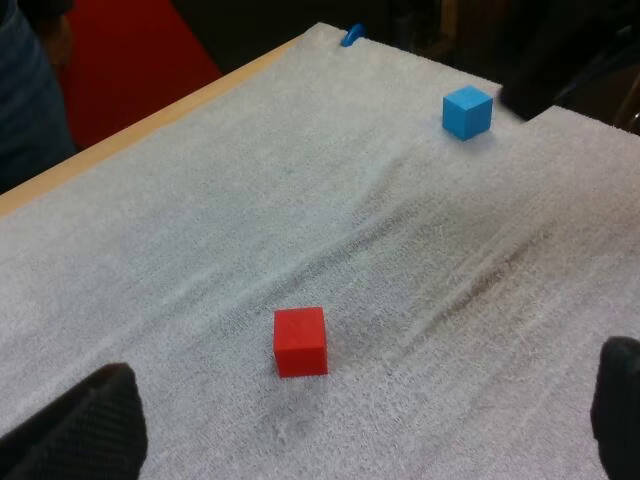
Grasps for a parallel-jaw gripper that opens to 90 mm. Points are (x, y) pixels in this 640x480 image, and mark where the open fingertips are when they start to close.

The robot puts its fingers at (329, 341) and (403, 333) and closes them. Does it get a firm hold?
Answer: No

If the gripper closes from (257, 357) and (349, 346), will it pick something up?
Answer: Yes

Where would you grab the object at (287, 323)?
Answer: [[265, 354], [340, 346]]

